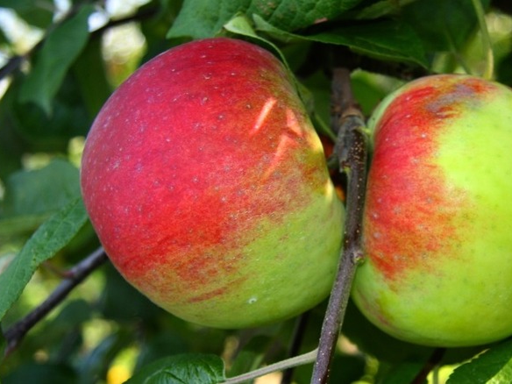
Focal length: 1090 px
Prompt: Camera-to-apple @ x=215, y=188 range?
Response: 264 mm.

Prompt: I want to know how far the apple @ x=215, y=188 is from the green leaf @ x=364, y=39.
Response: 67 mm.

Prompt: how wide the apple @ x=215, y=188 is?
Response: 72 mm.

